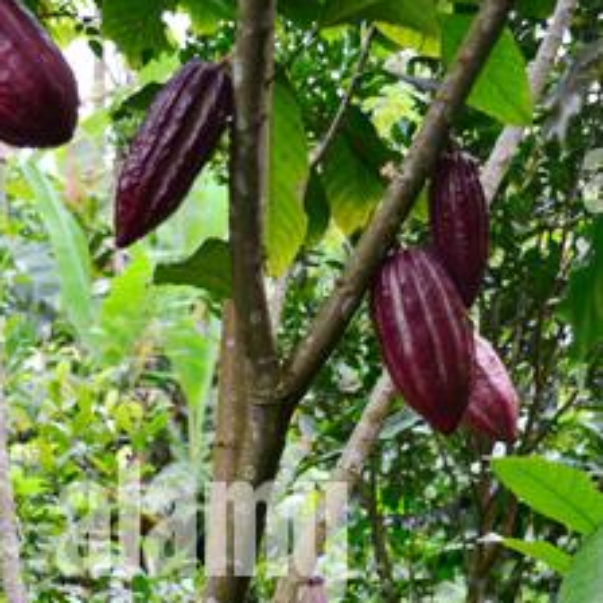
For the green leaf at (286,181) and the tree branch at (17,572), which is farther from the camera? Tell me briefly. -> The tree branch.
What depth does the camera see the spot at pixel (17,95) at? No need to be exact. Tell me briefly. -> Maybe 1.8 metres.
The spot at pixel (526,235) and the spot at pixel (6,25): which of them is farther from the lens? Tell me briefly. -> the spot at pixel (526,235)
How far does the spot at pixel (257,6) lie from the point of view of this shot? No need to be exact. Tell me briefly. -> About 1.7 metres from the camera.
